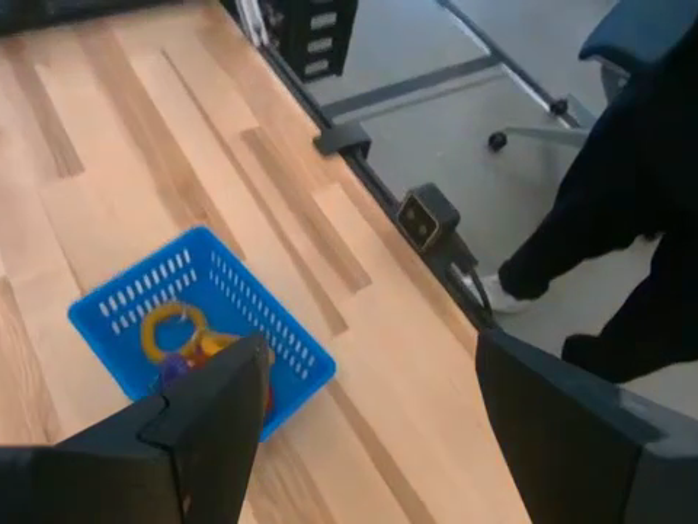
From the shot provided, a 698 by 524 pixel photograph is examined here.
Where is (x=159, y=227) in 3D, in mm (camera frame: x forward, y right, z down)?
(416, -170, -31)

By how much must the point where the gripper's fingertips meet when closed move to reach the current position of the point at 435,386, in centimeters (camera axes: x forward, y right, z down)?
(27.7, 6.4, 8.2)

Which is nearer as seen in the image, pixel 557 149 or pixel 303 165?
pixel 303 165

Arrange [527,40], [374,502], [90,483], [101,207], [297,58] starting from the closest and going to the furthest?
[90,483], [374,502], [101,207], [297,58], [527,40]

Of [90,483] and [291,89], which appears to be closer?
[90,483]

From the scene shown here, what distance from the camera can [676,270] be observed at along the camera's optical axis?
2.756 ft

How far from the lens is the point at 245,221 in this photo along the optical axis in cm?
43.5

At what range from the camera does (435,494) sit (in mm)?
344

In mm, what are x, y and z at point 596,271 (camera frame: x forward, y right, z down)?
(1589, 828, 32)

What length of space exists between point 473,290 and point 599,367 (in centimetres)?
86.7

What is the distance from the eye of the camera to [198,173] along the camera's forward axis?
17.84 inches

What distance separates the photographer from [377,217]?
1.523 ft

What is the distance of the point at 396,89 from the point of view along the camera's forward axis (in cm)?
191.0

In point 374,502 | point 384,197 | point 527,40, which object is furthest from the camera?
point 527,40

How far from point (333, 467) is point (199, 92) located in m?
0.405

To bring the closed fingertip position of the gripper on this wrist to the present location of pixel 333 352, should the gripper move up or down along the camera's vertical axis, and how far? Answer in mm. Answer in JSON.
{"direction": "down", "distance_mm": 54}

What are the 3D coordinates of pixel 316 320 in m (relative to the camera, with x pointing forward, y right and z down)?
(0.398, -0.028, 0.050)

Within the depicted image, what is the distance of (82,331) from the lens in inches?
11.86

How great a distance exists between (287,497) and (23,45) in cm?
53.7

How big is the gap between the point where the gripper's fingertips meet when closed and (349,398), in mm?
274

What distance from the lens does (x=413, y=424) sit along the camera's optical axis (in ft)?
1.206

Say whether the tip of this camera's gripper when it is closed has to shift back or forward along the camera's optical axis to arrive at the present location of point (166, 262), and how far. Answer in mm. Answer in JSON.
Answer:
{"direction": "forward", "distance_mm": 237}

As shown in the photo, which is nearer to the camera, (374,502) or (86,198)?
(374,502)

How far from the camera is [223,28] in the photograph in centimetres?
57.3

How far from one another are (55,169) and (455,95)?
1794mm

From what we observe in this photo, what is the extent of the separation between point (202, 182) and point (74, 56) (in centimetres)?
22.7

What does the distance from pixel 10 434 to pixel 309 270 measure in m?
0.250
